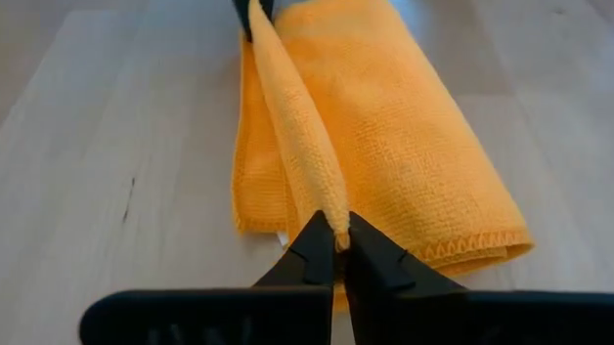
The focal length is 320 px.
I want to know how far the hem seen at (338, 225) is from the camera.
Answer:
The hem seen at (338, 225) sits 92 mm from the camera.
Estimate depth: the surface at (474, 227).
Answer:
From the lens, the surface at (474, 227) is about 105 mm away.
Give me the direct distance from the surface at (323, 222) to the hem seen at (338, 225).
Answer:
In the real scene, the surface at (323, 222) and the hem seen at (338, 225) are separated by 5 mm, point to point.
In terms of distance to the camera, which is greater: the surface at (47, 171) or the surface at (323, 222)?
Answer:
Checking the surface at (47, 171) against the surface at (323, 222), the farther from the camera turns out to be the surface at (47, 171).
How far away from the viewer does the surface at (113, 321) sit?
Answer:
From where the picture was taken, the surface at (113, 321) is about 35 mm away.
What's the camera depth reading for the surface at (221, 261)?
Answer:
Along the camera's viewing axis, the surface at (221, 261) is 126 mm out.
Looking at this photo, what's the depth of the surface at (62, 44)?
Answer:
The estimated depth of the surface at (62, 44) from the camera is 185 mm.
